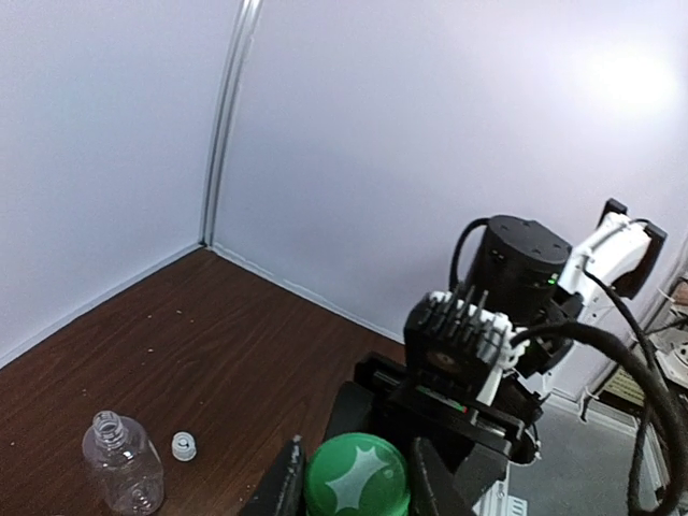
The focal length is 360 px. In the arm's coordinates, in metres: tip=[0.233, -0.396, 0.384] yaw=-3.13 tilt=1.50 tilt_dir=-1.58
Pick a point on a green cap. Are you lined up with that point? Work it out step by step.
Green cap: at (357, 477)
Going straight down, the gripper lands at: (357, 456)
Gap right in the image ~ -0.001 m
Gap up in the image ~ -0.011 m
Image right, in the arm's axes = (cos(yaw), sin(yaw)) = (cos(-3.13), sin(-3.13)) = (-1.000, -0.012)
Image up, in the arm's axes = (-sin(yaw), cos(yaw)) = (0.012, -1.000)
Move = gap right * image right + gap up * image up = -0.001 * (-1.000, -0.012) + (-0.011) * (0.012, -1.000) = (0.001, 0.011) m
Target = tip + move = (0.233, -0.396) + (0.001, 0.011) = (0.234, -0.385) m
Distance to move = sqrt(0.001**2 + 0.011**2) = 0.011 m
Lined up (within 0.02 m)? 0.011 < 0.02, so yes
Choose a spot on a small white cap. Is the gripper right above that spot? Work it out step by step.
Small white cap: at (183, 441)
Going straight down, the gripper lands at: (357, 456)
Gap right in the image ~ -0.138 m
Gap up in the image ~ 0.184 m
Image right, in the arm's axes = (cos(yaw), sin(yaw)) = (cos(-3.13), sin(-3.13)) = (-1.000, -0.012)
Image up, in the arm's axes = (-sin(yaw), cos(yaw)) = (0.012, -1.000)
Move = gap right * image right + gap up * image up = -0.138 * (-1.000, -0.012) + 0.184 * (0.012, -1.000) = (0.140, -0.182) m
Target = tip + move = (0.233, -0.396) + (0.140, -0.182) = (0.373, -0.578) m
Distance to move = sqrt(0.140**2 + (-0.182)**2) = 0.230 m
Lined up (within 0.02 m)? 0.230 >= 0.02, so no
